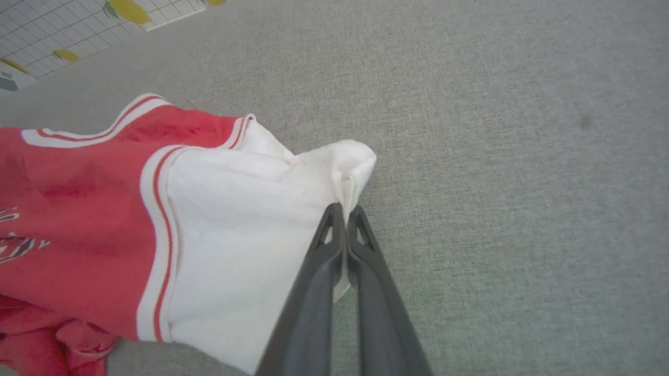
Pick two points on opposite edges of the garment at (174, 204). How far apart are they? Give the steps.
Actual size ≈ 13.3 cm
Edges: (146, 340), (194, 111)
Apparent size = √((194 - 146)² + (340 - 111)²) = 234 px
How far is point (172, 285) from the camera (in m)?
0.126
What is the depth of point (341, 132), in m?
0.156
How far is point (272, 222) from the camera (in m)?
0.120
